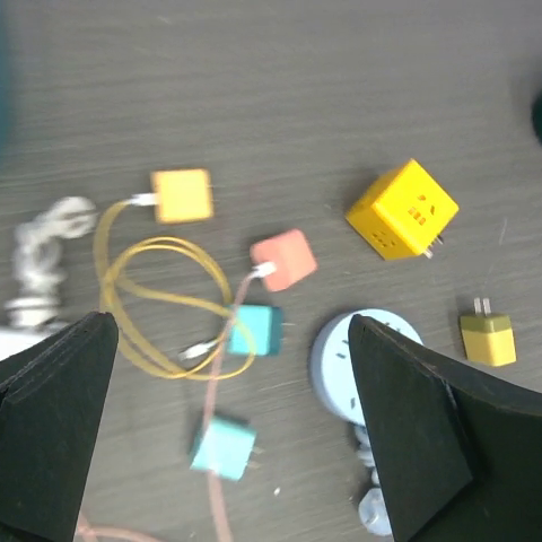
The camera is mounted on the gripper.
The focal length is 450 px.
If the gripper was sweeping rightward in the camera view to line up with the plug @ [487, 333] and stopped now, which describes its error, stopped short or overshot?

stopped short

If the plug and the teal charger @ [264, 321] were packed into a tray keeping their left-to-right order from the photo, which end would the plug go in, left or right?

right

